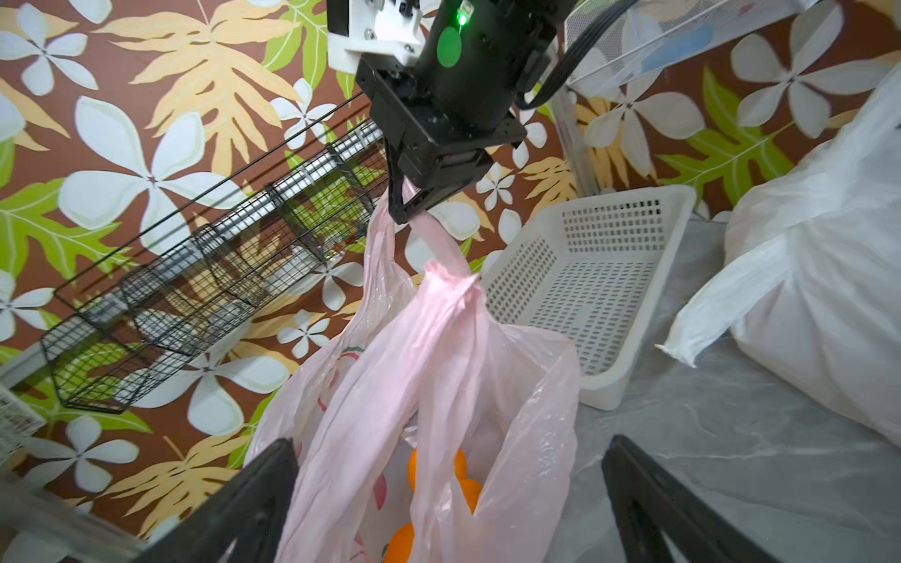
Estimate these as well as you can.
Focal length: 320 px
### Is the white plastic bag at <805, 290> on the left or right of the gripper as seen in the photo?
The answer is right.

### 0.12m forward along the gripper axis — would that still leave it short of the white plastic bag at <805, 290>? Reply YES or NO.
YES

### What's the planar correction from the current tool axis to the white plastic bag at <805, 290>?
It's 0.291m right and 0.036m down.

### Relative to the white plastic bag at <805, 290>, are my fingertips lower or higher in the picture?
The fingertips are lower in the picture.

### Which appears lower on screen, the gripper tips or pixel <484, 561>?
Pixel <484, 561> is lower in the image.

